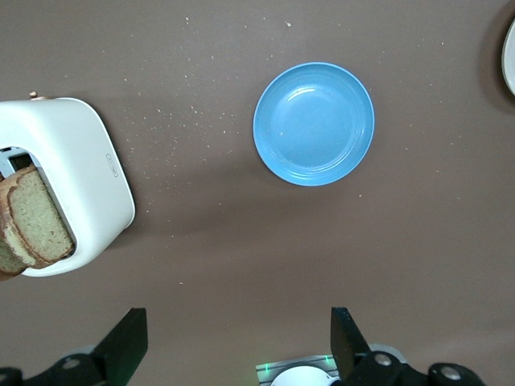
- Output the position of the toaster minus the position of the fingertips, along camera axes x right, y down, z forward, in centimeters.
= (-23.7, -13.8, 21.5)
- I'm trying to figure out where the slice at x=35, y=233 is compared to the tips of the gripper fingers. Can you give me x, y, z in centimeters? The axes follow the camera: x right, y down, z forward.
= (-23.7, -2.1, 17.5)
